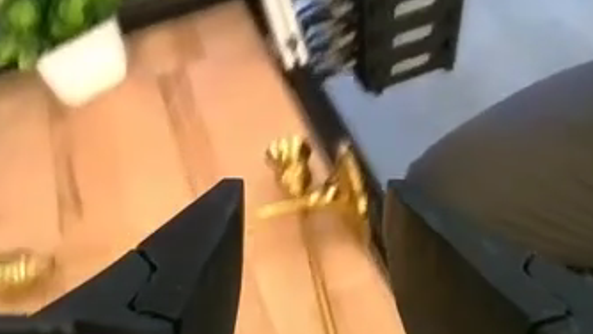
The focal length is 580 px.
How far is the fingertip position from the white pot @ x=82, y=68?
0.375 metres
